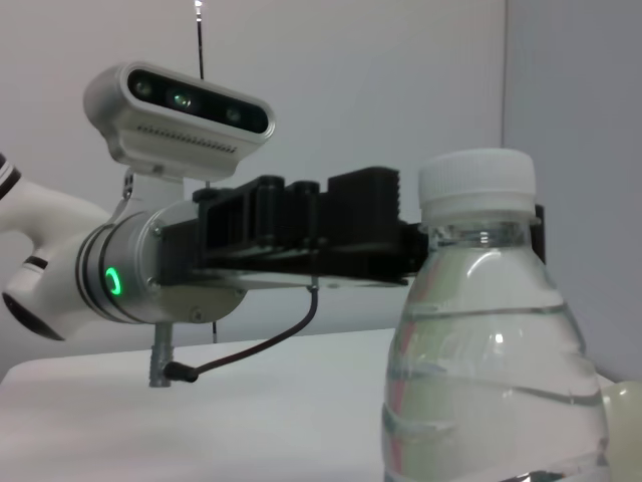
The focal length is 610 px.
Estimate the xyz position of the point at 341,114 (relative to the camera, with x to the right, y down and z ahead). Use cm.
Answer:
(1.7, -15.6, 74.3)

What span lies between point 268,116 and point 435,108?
0.54m

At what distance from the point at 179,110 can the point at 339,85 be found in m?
0.52

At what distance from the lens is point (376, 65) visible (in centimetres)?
74.5

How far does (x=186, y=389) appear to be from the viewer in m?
0.59

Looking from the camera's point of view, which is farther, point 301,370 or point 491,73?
point 491,73

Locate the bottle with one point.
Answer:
[492, 331]

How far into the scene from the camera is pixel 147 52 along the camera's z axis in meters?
0.68

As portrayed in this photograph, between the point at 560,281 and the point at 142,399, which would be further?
the point at 560,281

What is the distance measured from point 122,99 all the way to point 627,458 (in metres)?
0.39

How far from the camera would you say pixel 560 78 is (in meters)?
0.69

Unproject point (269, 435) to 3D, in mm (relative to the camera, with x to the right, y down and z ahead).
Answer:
(-48, 158, 499)

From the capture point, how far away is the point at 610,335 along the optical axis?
63.5 centimetres

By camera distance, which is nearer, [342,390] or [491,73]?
[342,390]

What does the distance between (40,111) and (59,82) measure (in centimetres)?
3.8

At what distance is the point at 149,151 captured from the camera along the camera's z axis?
0.840ft

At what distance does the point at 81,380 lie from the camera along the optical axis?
2.002 ft

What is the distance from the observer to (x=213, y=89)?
25.0 centimetres
